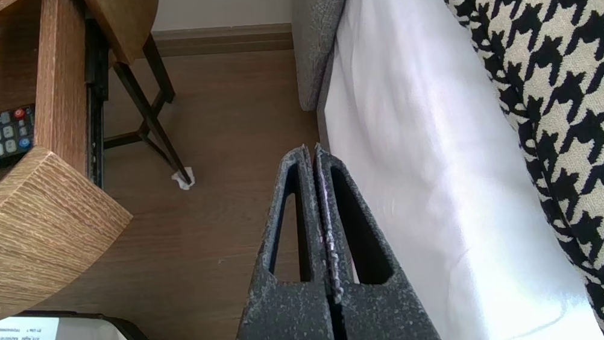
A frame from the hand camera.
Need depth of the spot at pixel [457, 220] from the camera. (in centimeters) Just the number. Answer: 25.7
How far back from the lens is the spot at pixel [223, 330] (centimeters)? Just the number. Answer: 73.1
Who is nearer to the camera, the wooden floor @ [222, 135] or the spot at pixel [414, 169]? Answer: spot at pixel [414, 169]
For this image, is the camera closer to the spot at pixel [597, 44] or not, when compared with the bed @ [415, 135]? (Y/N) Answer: Y
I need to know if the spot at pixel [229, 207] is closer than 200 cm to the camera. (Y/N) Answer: Y
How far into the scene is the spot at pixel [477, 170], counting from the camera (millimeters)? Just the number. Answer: 261
